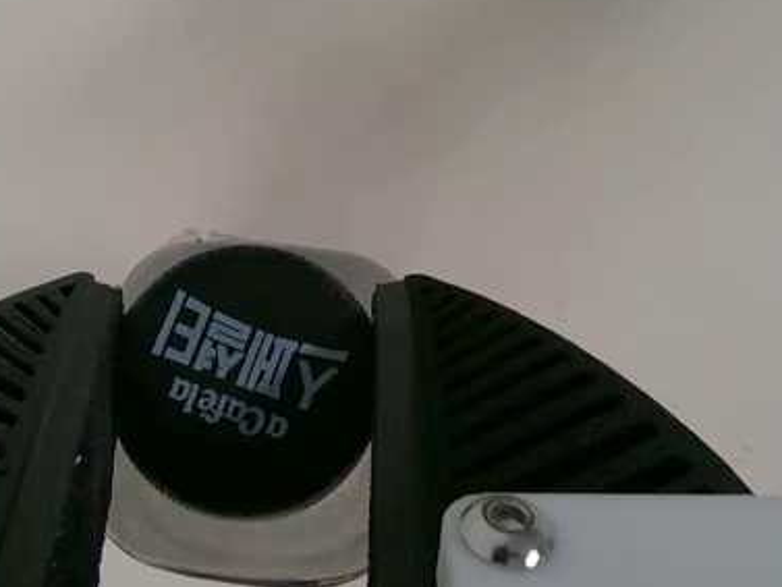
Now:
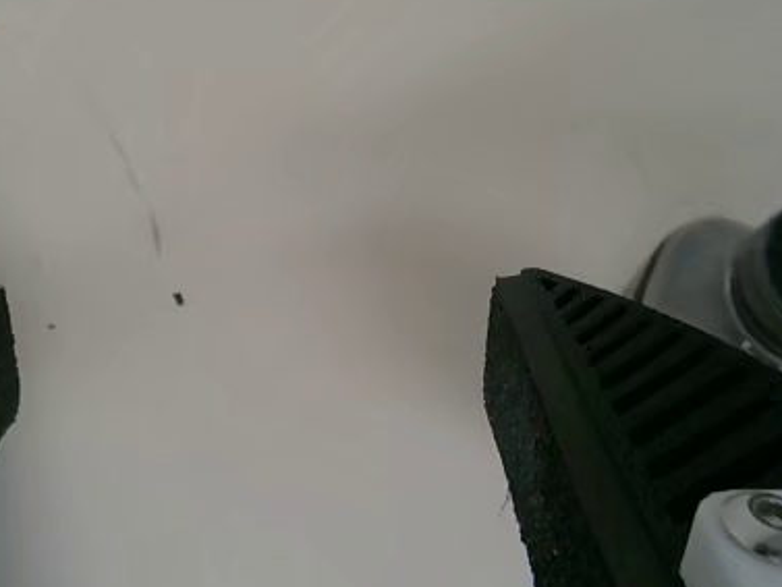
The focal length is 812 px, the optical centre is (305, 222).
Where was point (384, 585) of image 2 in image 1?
out of view
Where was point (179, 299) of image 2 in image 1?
out of view
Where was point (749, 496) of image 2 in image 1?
on the gripper
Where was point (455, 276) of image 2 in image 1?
hidden
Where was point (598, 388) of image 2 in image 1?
on the gripper
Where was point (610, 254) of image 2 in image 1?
hidden
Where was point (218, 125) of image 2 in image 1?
out of view
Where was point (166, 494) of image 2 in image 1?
out of view
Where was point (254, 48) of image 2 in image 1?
out of view
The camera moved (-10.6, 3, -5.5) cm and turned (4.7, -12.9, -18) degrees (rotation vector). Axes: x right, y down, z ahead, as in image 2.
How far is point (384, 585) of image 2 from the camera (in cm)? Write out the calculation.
Same point in image 1: out of view, so can't triangulate
Estimated depth ≈ 31.6 cm
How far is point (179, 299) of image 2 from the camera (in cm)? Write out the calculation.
Same point in image 1: out of view, so can't triangulate
Estimated depth ≈ 37.1 cm
